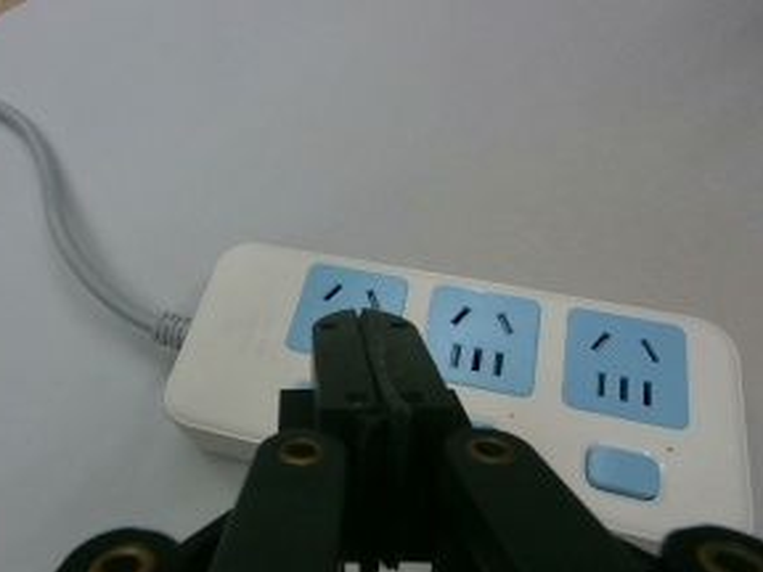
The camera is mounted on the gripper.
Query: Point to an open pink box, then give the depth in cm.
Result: Not in frame.
